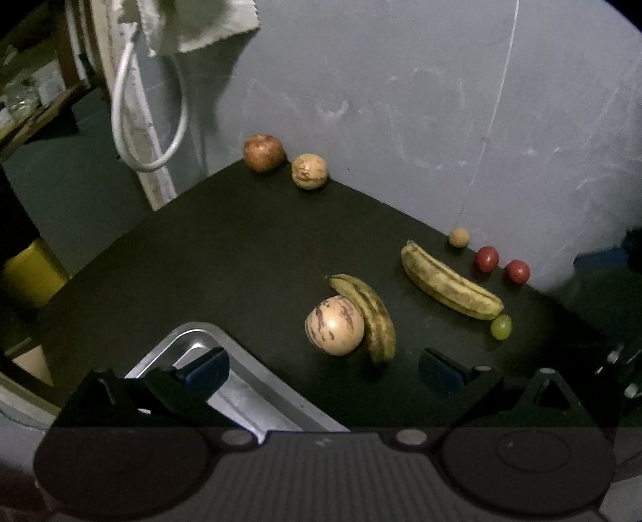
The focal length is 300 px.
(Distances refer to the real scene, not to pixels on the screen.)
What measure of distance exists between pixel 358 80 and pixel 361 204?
0.169 meters

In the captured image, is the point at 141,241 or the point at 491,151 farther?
the point at 141,241

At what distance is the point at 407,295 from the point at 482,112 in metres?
0.213

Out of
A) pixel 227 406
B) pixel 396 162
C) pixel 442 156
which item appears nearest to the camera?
pixel 227 406

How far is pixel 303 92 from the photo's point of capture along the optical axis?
35.7 centimetres

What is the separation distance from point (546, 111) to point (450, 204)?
172mm

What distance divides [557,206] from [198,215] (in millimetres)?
452

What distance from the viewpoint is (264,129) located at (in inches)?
17.97

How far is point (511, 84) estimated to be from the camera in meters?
0.196

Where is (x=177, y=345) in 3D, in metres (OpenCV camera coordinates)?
(-0.140, 0.064, 0.255)

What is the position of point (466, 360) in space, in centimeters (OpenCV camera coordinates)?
(14.0, 8.1, 26.2)

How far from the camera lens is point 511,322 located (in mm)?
262

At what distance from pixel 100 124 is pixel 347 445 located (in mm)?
1070

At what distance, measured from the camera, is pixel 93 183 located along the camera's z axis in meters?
0.731

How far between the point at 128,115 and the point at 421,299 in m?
0.660

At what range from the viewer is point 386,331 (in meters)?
0.249

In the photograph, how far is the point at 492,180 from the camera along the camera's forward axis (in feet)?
0.918

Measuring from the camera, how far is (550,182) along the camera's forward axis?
232 mm

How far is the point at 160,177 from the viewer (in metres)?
0.614

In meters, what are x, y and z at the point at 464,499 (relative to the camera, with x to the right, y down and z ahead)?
(0.024, 0.038, 0.036)

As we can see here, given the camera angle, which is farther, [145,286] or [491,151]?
[145,286]

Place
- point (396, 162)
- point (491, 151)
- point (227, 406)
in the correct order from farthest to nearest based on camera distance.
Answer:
1. point (396, 162)
2. point (491, 151)
3. point (227, 406)

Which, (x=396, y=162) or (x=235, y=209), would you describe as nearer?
(x=396, y=162)
